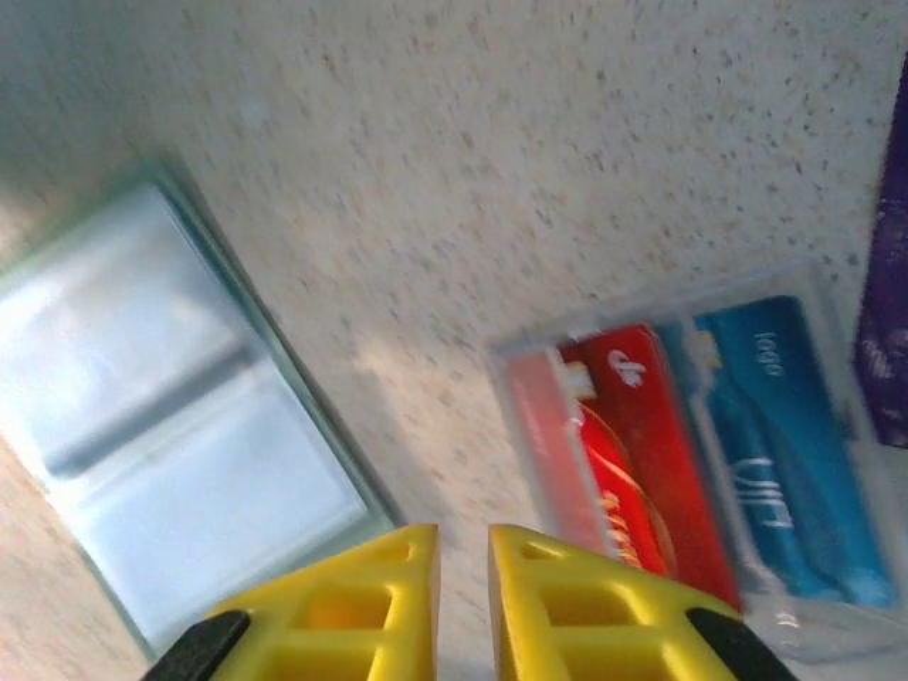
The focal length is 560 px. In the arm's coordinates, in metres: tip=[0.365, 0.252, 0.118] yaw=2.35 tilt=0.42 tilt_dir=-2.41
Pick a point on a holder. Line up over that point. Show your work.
Holder: pixel (170, 440)
Spot straight below the gripper: (457, 432)
Offset right in the image ≈ -0.100 m
Offset up in the image ≈ -0.001 m
Image right, in the arm's axes = (cos(yaw), sin(yaw)) = (cos(2.35), sin(2.35)) = (-0.703, 0.711)
Image up, in the arm's axes = (-sin(yaw), cos(yaw)) = (-0.711, -0.703)
Move = offset right × image right + offset up × image up = -0.100 × (-0.703, 0.711) + (-0.001) × (-0.711, -0.703) = (0.071, -0.070) m
Target = tip + move = (0.365, 0.252) + (0.071, -0.070) = (0.436, 0.182) m
Distance to move = √(0.071² + (-0.070)²) = 0.100 m
Lined up before moving (within 0.02 m)? 0.100 ≥ 0.02, so no
